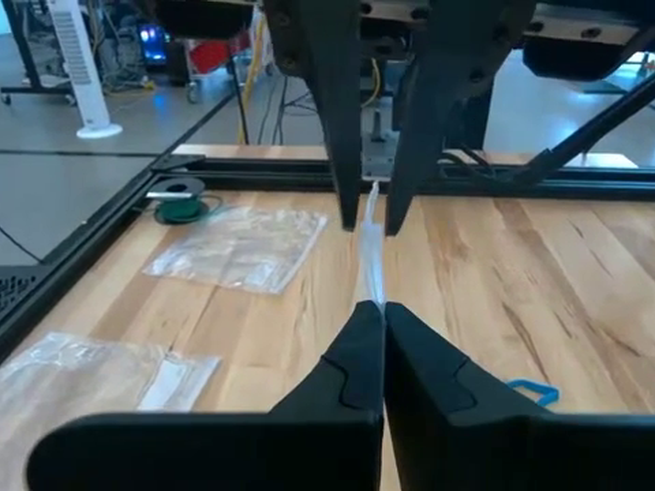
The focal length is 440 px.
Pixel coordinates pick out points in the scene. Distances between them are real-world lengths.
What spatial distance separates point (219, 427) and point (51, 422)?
347mm

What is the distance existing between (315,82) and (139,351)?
30.7 centimetres

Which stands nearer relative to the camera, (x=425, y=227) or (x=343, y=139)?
(x=343, y=139)

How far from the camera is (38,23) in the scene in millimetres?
3661

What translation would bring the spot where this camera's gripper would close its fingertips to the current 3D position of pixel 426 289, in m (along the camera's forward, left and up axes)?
(0.319, -0.083, -0.023)

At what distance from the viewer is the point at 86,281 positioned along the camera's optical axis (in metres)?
0.45

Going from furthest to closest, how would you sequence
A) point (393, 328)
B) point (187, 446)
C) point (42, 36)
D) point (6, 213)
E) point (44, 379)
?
1. point (42, 36)
2. point (6, 213)
3. point (44, 379)
4. point (393, 328)
5. point (187, 446)

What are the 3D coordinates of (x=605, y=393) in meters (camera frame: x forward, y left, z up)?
(0.318, -0.207, -0.110)

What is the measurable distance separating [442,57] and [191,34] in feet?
0.34

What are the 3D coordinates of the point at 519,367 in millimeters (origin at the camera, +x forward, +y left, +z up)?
(342, -152, -96)

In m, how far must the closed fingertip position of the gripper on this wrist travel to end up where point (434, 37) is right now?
0.09

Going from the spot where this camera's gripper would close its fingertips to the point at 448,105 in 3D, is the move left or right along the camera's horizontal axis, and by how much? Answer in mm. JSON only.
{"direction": "right", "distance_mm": 24}

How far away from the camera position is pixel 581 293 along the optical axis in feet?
1.37

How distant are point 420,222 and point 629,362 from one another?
0.26 metres

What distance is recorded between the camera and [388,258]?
0.48 m

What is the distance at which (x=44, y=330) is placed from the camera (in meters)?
0.39

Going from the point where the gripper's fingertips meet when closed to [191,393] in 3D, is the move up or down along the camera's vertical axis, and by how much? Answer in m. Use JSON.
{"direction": "down", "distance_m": 0.089}

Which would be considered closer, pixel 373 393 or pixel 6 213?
pixel 373 393

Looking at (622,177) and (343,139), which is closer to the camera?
(343,139)

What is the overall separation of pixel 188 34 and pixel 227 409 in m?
0.24

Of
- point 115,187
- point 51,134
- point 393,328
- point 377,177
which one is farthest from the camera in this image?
point 51,134

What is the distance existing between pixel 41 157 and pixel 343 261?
2.93m

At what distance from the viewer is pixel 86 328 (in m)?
0.39

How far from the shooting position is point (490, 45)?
0.14 metres

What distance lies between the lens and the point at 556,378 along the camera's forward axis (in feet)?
1.09

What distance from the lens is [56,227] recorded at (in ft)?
6.62

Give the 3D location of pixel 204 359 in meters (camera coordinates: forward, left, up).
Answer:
(0.356, 0.099, -0.091)
